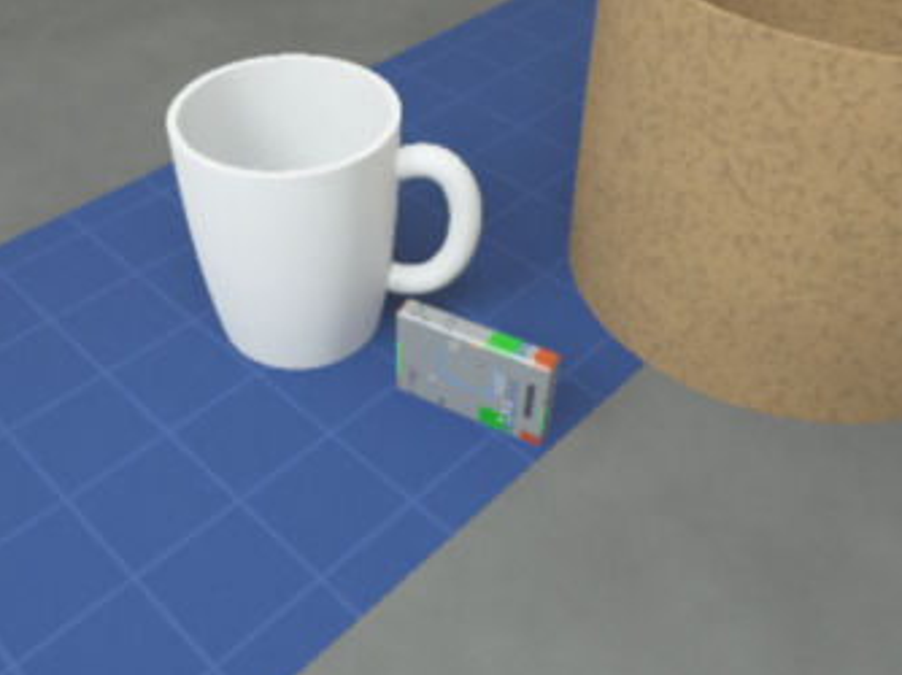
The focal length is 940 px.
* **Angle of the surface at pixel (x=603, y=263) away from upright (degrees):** 2 deg
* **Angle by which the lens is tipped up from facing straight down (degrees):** 46 deg
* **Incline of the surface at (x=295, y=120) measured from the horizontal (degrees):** 88 deg
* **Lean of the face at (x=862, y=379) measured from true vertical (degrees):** 2 deg
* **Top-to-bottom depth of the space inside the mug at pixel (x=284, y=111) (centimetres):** 7.9 centimeters
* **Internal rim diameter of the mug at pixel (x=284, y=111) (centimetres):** 6.6 centimeters
